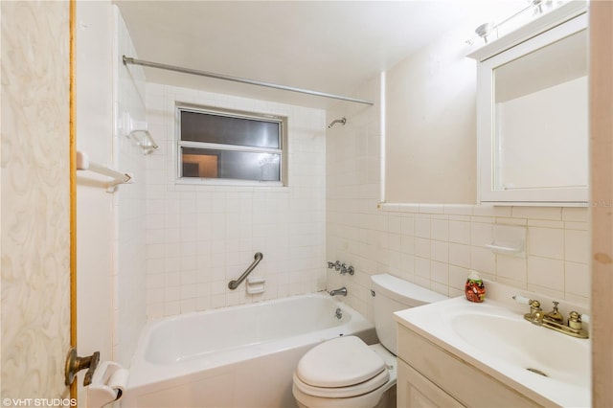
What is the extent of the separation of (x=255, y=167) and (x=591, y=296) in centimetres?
227

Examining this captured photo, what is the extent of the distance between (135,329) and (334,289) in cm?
157

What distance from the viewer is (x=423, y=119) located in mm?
1486

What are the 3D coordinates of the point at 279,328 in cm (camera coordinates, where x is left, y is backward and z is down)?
(24, -220, 111)

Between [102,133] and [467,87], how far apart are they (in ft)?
5.53

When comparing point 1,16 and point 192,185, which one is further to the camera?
point 192,185

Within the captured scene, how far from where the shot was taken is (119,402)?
119 cm

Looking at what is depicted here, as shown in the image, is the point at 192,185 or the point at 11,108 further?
the point at 192,185

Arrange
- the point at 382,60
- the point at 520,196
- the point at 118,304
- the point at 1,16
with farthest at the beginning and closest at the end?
1. the point at 382,60
2. the point at 118,304
3. the point at 520,196
4. the point at 1,16

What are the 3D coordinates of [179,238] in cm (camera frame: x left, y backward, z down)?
(104, -202, 29)

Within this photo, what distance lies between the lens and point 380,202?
1793 mm

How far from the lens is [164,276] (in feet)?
6.47

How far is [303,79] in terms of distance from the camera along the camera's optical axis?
192 cm

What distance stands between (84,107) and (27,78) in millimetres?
542

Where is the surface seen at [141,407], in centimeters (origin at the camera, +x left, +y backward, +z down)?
(82, -122, 101)

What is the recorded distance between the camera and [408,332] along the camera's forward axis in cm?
93

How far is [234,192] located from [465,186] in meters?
1.71

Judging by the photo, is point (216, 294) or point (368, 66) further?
point (216, 294)

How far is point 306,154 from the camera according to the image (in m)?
2.44

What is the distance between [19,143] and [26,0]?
0.73ft

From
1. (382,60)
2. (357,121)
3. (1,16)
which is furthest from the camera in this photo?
(357,121)

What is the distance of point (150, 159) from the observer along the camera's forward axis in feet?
6.35

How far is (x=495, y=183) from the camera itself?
106cm
